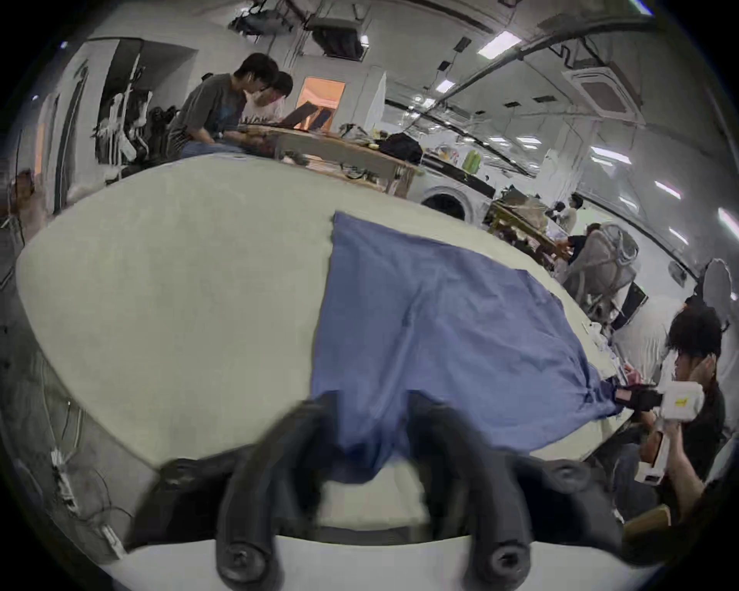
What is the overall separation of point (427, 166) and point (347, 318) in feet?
4.336

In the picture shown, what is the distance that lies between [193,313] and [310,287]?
5.23 inches

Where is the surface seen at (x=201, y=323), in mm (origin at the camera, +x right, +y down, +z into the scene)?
(-157, 26, 164)

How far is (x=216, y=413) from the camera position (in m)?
0.118

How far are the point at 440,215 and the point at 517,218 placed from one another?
820 mm

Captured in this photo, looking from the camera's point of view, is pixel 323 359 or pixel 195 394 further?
pixel 323 359

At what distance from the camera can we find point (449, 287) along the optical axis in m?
0.356

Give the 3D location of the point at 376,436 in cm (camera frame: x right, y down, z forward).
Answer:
(0.5, 10.9, 14.7)

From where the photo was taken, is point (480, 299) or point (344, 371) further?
point (480, 299)

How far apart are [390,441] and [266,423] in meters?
0.095

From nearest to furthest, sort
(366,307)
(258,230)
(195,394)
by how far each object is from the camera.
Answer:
(195,394) < (366,307) < (258,230)

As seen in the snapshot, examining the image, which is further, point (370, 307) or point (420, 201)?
point (420, 201)

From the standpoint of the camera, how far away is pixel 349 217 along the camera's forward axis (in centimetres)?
43.8

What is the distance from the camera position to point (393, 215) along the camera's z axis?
632 millimetres

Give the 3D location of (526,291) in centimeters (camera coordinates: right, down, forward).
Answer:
(38.5, -1.1, 45.2)

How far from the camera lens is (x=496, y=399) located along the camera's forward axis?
0.671 ft

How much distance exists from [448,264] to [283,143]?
1.235 metres

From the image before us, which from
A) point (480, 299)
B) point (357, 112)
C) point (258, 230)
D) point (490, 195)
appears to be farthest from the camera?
point (357, 112)

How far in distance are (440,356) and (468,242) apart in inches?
23.79

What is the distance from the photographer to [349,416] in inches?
6.09

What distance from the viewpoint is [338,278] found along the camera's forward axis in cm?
27.8

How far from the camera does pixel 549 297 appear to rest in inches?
18.76

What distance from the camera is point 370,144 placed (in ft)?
3.697
